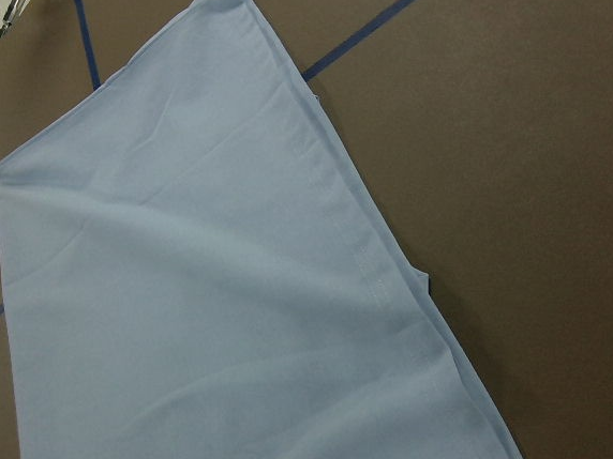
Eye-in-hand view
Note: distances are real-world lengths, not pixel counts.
As the crow flies, pixel 73,220 to pixel 518,299 is 38.7 cm.
As the crow flies, pixel 233,152 to pixel 51,134 is 25.1 cm.
As the crow flies, pixel 565,442 to pixel 43,326 is 40.9 cm.
The picture puts pixel 233,152 at a depth of 39.3 cm.
The depth at pixel 91,92 is 52.0 cm.
The depth of pixel 73,220 minus the depth of pixel 518,299 comes out to 20.1 cm.
The camera sees pixel 43,326 at a depth of 43.6 cm.
Measured from the camera, pixel 51,134 is 52.4 cm away.
